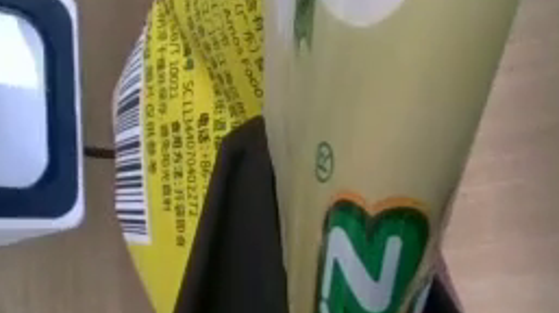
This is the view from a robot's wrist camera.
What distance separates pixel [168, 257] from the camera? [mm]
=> Pixel [168, 257] sits 130 millimeters from the camera.
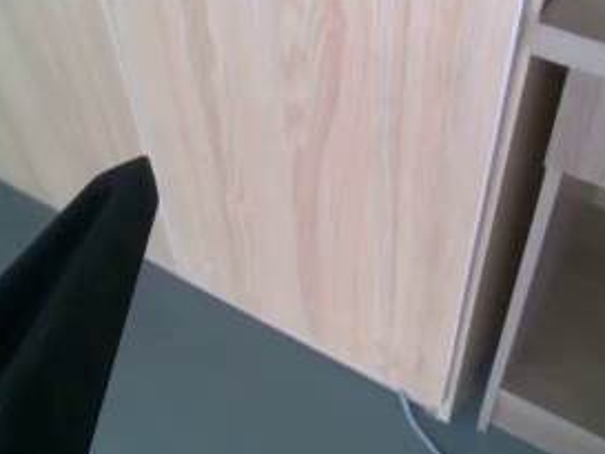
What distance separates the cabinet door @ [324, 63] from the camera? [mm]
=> The cabinet door @ [324, 63] sits 658 millimeters from the camera.
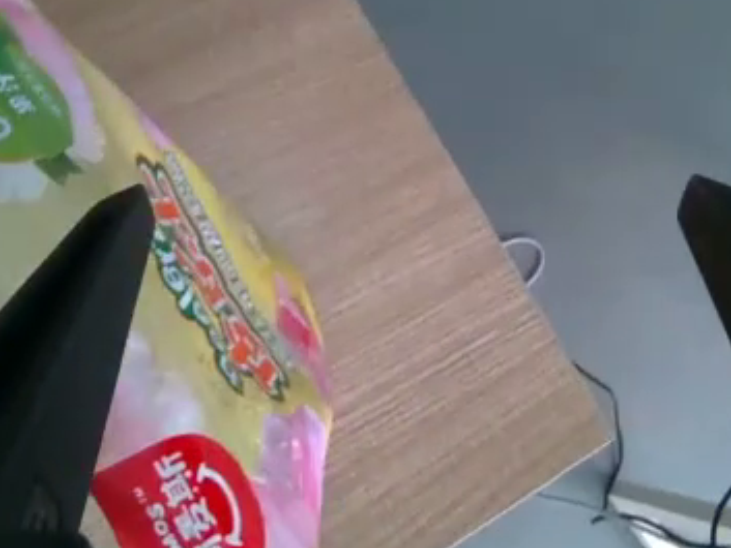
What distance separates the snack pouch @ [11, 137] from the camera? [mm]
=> The snack pouch @ [11, 137] sits 143 millimeters from the camera.
